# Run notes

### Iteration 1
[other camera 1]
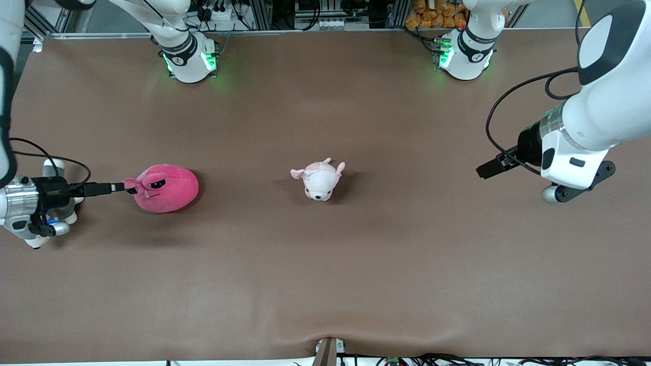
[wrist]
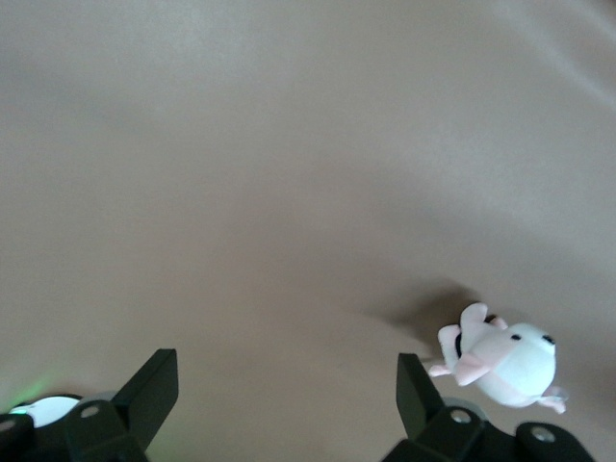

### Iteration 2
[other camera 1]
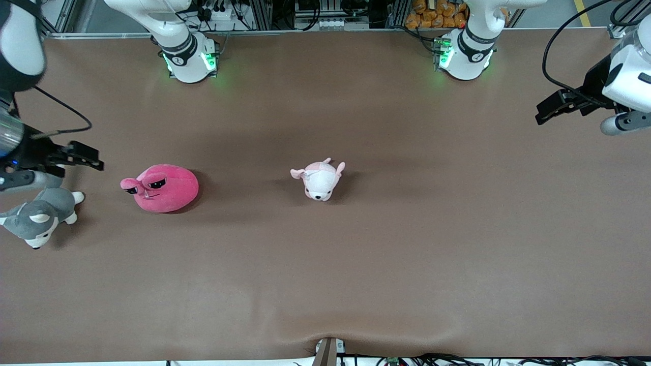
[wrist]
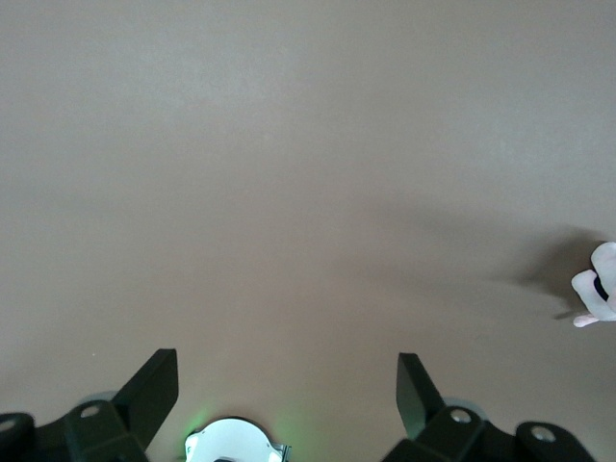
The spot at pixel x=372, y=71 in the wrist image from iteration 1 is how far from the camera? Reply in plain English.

About 48.2 centimeters from the camera.

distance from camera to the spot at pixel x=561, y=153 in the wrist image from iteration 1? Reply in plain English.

The spot at pixel x=561, y=153 in the wrist image from iteration 1 sits about 52.5 centimeters away.

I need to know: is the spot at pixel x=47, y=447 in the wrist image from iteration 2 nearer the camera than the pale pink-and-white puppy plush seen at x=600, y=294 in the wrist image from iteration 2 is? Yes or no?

Yes

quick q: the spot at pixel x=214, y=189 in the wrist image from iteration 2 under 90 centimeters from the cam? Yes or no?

Yes

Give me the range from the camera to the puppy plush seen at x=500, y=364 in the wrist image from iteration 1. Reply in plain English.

About 46.2 centimeters.

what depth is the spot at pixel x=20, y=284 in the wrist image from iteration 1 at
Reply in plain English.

Close to 56.9 centimeters.

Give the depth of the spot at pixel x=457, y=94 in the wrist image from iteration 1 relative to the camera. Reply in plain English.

Close to 49.3 centimeters.

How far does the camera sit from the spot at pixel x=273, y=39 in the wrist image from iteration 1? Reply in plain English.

I'd say 46.8 centimeters.

